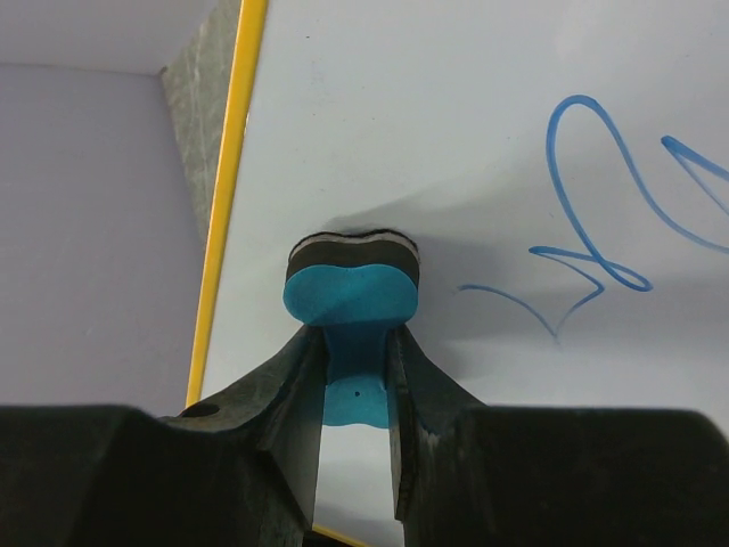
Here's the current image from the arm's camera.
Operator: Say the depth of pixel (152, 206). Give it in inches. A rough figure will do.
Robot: 28 in
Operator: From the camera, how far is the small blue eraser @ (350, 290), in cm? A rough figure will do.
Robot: 12 cm
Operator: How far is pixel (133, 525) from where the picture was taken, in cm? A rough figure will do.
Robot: 3 cm
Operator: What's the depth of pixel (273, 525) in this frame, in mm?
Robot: 72 mm
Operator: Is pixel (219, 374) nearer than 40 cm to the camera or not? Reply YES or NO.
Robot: YES
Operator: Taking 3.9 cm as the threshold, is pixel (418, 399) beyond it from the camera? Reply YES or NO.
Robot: YES
